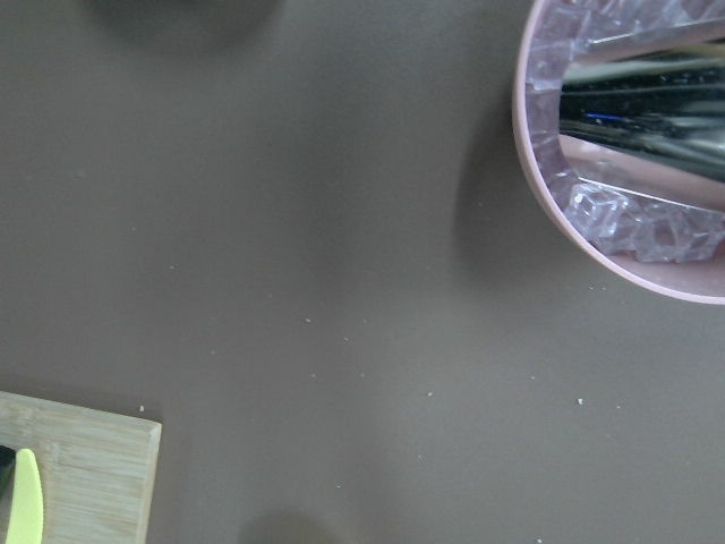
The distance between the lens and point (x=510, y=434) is 350 millimeters.
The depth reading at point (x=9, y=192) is 345 millimeters.
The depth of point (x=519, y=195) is 339 millimeters.
